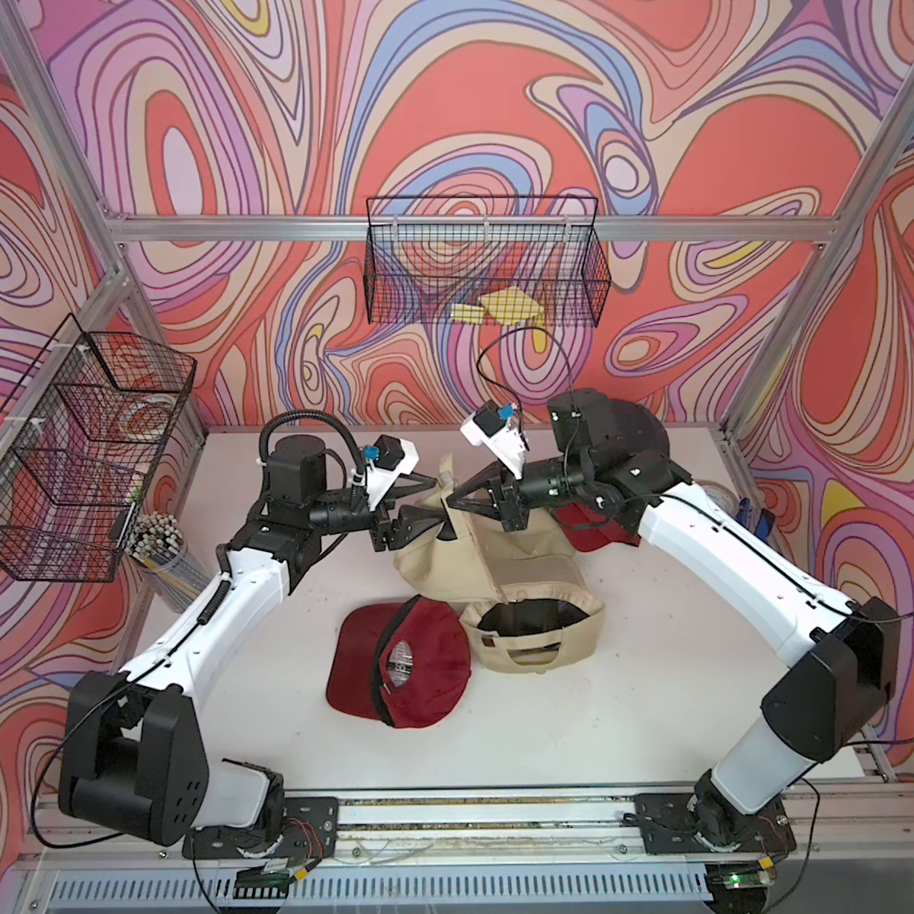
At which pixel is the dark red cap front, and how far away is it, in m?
(407, 663), 0.890 m
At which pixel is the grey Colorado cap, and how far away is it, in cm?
(613, 426), 60.7 cm
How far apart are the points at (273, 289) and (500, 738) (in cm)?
85.4
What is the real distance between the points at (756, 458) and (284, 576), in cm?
105.1
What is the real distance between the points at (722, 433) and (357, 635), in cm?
91.3
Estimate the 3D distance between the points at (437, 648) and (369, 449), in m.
0.391
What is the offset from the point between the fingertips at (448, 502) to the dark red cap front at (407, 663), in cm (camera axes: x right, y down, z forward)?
-6.2, 26.4, 17.1
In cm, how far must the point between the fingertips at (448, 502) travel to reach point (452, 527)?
3.4
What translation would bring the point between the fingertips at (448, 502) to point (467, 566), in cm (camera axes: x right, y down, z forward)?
2.5, 8.3, 0.3
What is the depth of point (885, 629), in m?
0.447
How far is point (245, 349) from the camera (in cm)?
111.9
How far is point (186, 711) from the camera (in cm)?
42.2
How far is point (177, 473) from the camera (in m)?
1.191
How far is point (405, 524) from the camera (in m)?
0.674
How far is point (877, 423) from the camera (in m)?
0.849
